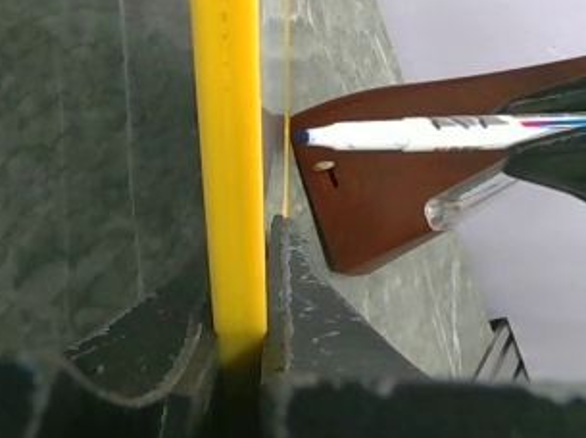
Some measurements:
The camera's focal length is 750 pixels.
Query: From where this photo was taken, how far away is the point at <171, 258>?
Result: 13.5 inches
Query: How far does the point at <129, 383> lie from the point of view of this shot?
Result: 2.8 inches
Query: I'm trying to figure out if the point at <558, 200> or the point at <223, 97> is closer to the camera. Which?
Result: the point at <223, 97>
Query: What's the depth of the point at <479, 47> in this frame?
Result: 28.5 inches
Query: Can you tell me which is farther away, the point at <187, 346> or the point at <419, 231>?
Result: the point at <419, 231>
